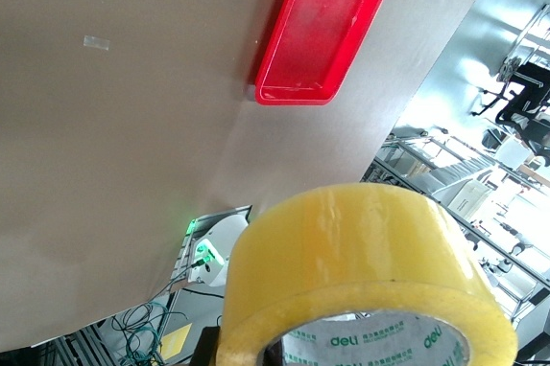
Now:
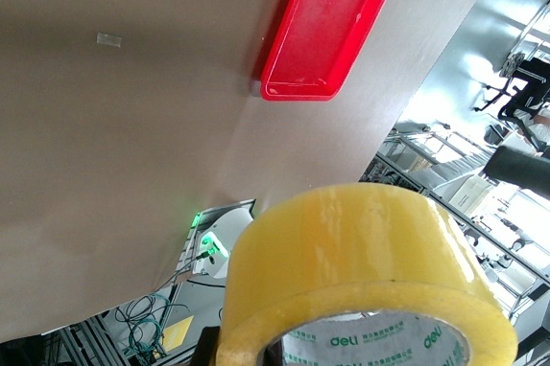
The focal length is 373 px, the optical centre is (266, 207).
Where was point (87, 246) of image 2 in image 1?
[78, 255]
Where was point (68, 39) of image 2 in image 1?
[54, 42]
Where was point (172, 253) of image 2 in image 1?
[167, 261]
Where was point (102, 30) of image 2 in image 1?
[89, 32]
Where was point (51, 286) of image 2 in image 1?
[41, 297]
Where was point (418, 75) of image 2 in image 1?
[416, 79]
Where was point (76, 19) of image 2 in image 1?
[61, 21]
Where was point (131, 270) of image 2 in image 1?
[125, 279]
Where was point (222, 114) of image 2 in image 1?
[216, 119]
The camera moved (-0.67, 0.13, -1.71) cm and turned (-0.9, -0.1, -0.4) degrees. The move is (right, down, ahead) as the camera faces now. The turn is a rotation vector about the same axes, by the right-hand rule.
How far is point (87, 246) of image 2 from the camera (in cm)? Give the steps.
Same point in image 1: (78, 255)
Lens distortion: small
With the camera's turn undone = (78, 255) rotated by (0.9, 0.1, 0.4) degrees = (79, 248)
Parallax in x = 79 - 87 = -8 px, too small to triangulate
Depth ≈ 70.3 cm
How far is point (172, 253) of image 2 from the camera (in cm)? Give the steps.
Same point in image 1: (167, 261)
Lens distortion: small
With the camera's turn undone = (167, 261) rotated by (0.9, 0.1, 0.4) degrees = (168, 254)
Parallax in x = 168 - 172 = -4 px, too small to triangulate
Depth ≈ 91.9 cm
